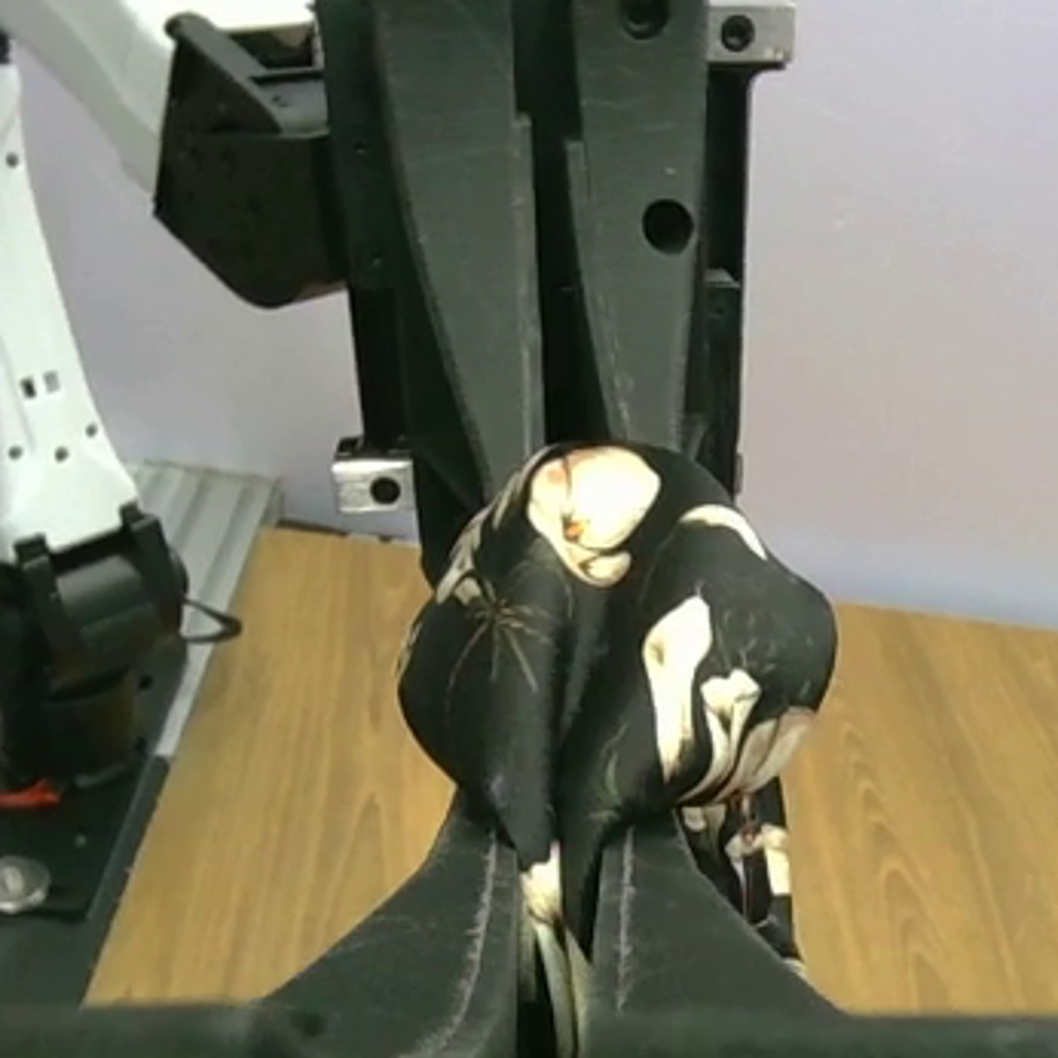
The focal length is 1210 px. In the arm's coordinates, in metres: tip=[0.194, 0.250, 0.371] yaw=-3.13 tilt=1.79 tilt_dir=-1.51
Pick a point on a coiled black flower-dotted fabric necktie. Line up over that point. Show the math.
Coiled black flower-dotted fabric necktie: at (616, 662)
Spot straight below the gripper: (580, 795)
Error right in the picture ≈ -0.001 m
Error up in the picture ≈ -0.012 m, ignoring height (the point only appears above the landing spot because of the viewpoint)
Picture right, in the arm's axes = (cos(yaw), sin(yaw)) = (cos(-3.13), sin(-3.13)) = (-1.000, -0.012)
Picture up, in the arm's axes = (-sin(yaw), cos(yaw)) = (0.012, -1.000)
Move = error right * picture right + error up * picture up = -0.001 * (-1.000, -0.012) + (-0.012) * (0.012, -1.000) = (0.001, 0.012) m
Target = tip + move = (0.194, 0.250) + (0.001, 0.012) = (0.195, 0.262) m
Length of the move = sqrt(0.001^2 + 0.012^2) = 0.012 m
Lined up before moving (within 0.02 m)? 0.012 < 0.02, so yes
